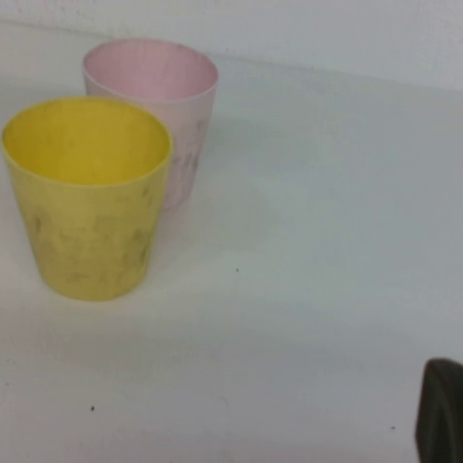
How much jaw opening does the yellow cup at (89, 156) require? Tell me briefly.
The width of the yellow cup at (89, 156) is 0.068 metres.
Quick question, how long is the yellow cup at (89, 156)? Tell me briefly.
The true length of the yellow cup at (89, 156), not its pixel size, is 0.103 metres.
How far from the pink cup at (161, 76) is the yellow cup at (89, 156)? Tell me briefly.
From the yellow cup at (89, 156) to the pink cup at (161, 76) it is 0.088 metres.
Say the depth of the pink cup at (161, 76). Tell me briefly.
Measured from the camera, the pink cup at (161, 76) is 0.371 metres away.
